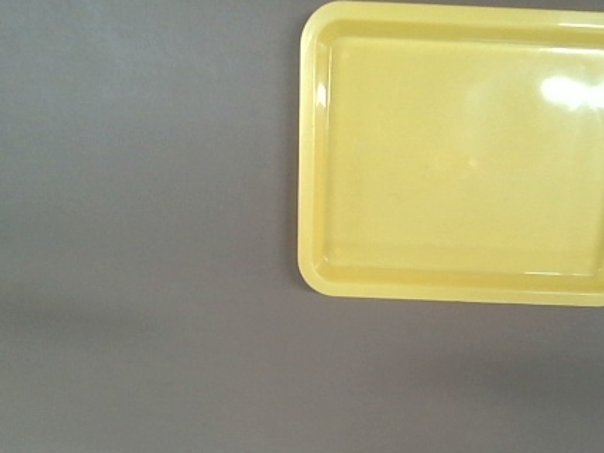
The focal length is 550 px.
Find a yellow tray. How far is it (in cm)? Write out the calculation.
Location: (480, 144)
Edges: (478, 300), (490, 9)
Size in pixels = √((490 − 478)² + (300 − 9)²) = 291 px
True size ≈ 26.3 cm
Depth = focal length × true size ÷ size in pixels = 550 × 26.3 ÷ 291 = 49.7 cm
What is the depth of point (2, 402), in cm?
60.5
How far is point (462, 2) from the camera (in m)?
0.493
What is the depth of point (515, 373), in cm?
58.8
